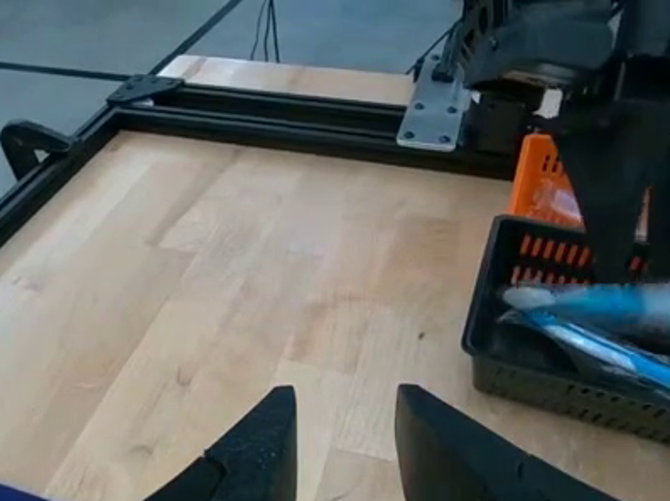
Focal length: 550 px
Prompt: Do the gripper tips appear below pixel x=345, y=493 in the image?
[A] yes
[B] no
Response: B

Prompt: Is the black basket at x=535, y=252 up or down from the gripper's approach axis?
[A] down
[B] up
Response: A

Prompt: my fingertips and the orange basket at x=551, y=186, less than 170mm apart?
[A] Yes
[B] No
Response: B

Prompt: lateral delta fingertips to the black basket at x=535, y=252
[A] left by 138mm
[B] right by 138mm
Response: B

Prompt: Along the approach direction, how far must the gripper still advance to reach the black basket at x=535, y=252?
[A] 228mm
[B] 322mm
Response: A

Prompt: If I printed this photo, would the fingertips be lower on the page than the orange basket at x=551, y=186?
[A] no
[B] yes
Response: B

